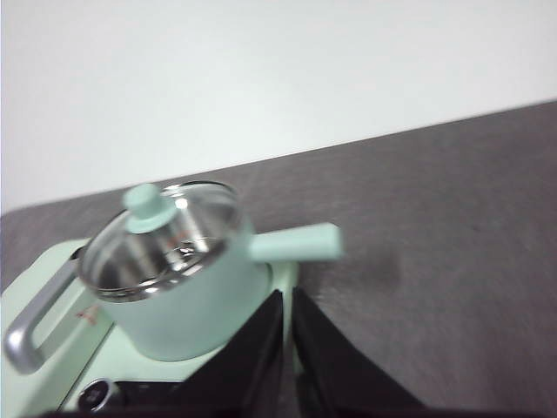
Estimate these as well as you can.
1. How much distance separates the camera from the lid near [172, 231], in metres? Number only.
0.341
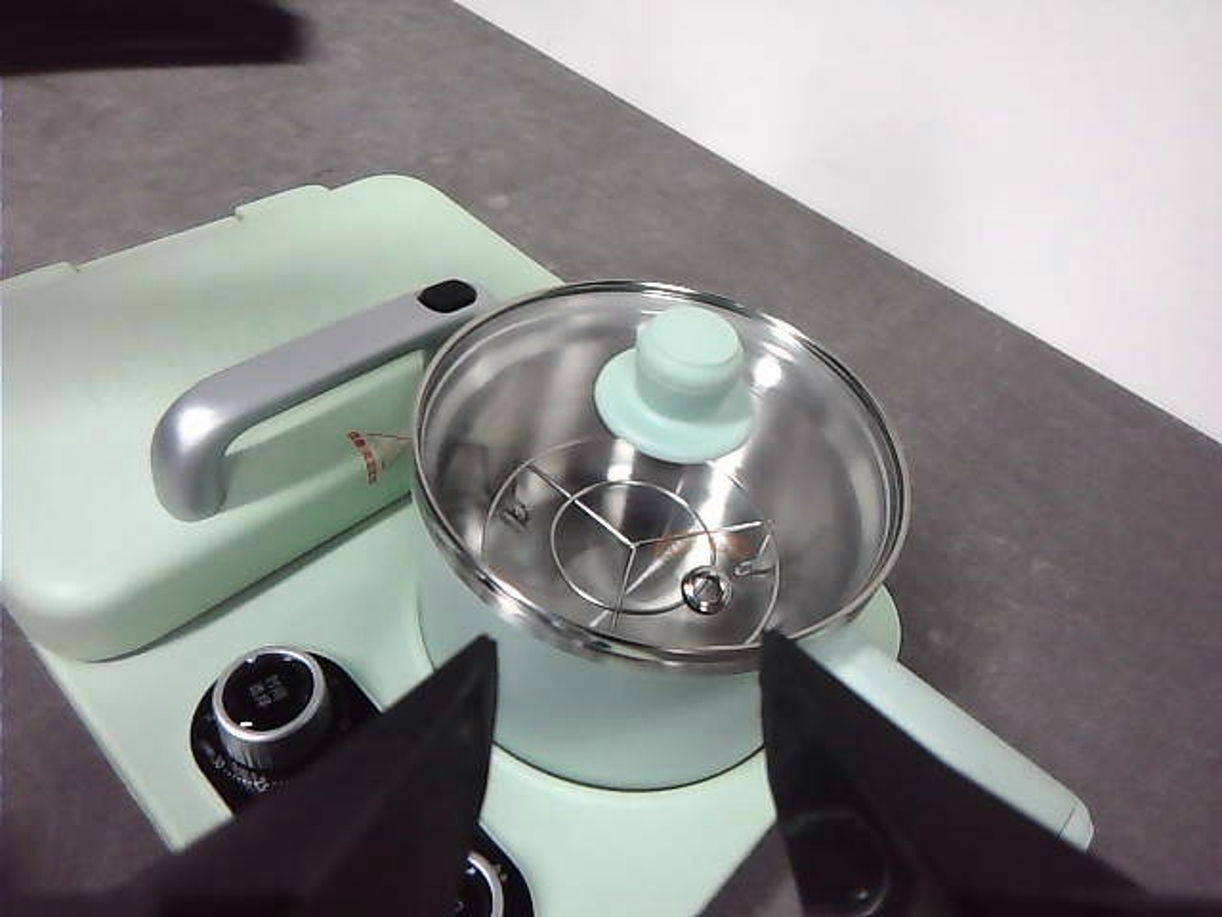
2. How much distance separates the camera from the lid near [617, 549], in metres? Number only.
0.320
